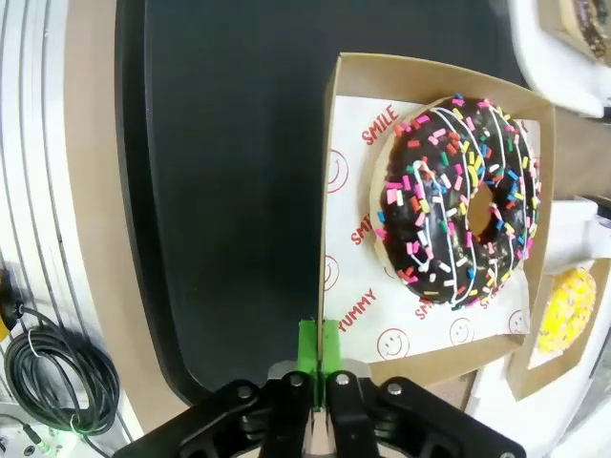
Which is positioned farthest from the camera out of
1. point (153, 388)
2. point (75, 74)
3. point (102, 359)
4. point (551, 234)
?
point (102, 359)

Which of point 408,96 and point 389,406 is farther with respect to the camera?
point 408,96

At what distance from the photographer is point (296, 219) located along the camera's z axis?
0.20m

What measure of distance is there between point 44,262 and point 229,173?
0.27 m

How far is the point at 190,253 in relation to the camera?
0.642 ft

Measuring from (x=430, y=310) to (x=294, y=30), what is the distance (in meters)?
0.17

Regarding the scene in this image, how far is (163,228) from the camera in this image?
0.19 metres

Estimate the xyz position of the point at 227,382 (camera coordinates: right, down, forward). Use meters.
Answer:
(-0.056, 0.104, 0.227)

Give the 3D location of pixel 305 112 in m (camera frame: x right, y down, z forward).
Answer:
(-0.001, -0.071, 0.188)

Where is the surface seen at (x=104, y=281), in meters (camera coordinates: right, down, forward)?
(-0.124, 0.028, 0.186)

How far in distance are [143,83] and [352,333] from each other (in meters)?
0.17

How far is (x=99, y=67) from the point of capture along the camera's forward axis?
152 mm

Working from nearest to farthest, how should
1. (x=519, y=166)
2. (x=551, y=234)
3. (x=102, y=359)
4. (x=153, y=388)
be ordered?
1. (x=519, y=166)
2. (x=153, y=388)
3. (x=551, y=234)
4. (x=102, y=359)

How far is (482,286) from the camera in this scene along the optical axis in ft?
0.41

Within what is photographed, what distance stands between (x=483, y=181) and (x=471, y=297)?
0.05m

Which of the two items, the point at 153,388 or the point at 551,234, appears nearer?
the point at 153,388

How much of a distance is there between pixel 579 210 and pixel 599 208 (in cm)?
3.7

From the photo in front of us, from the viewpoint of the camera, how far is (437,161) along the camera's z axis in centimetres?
10.5

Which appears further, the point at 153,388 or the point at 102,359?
the point at 102,359

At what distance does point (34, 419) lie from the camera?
309mm

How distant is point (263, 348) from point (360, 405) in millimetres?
148

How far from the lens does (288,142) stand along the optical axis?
19.1 cm

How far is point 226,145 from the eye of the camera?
183mm
